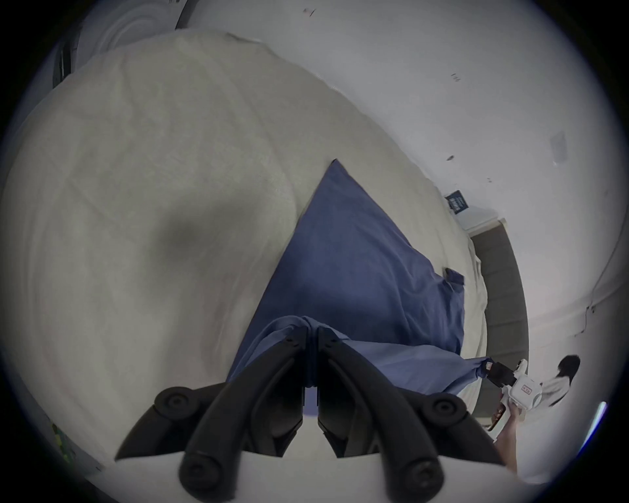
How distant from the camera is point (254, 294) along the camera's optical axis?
0.173 m

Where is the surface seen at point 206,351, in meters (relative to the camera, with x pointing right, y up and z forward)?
(-0.096, -0.088, 0.131)

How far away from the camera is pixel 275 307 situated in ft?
0.580

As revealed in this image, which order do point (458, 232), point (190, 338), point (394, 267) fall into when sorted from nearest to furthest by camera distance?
point (190, 338) < point (394, 267) < point (458, 232)

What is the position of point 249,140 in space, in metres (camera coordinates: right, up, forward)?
(-0.094, 0.159, 0.224)

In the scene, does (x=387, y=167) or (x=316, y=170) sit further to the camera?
(x=387, y=167)

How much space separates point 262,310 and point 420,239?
0.427m

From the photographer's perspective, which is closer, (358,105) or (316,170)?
(316,170)

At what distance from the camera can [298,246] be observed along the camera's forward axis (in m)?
0.213

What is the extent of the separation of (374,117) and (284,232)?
2.696 ft

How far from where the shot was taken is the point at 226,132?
206 millimetres

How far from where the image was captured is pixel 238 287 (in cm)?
16.6

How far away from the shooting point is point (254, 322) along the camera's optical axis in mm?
161

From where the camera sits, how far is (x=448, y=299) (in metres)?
0.402

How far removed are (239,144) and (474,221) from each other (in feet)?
4.723

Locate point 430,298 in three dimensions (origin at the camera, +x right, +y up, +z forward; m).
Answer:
(0.258, -0.103, 0.356)

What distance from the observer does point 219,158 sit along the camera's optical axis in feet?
0.626

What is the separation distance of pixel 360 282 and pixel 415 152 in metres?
0.882

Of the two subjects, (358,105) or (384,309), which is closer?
(384,309)

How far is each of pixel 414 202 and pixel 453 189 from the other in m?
0.667

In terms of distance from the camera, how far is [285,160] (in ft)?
0.822

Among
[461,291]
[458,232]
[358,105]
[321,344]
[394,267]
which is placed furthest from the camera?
[458,232]

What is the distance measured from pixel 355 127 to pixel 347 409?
0.602 meters
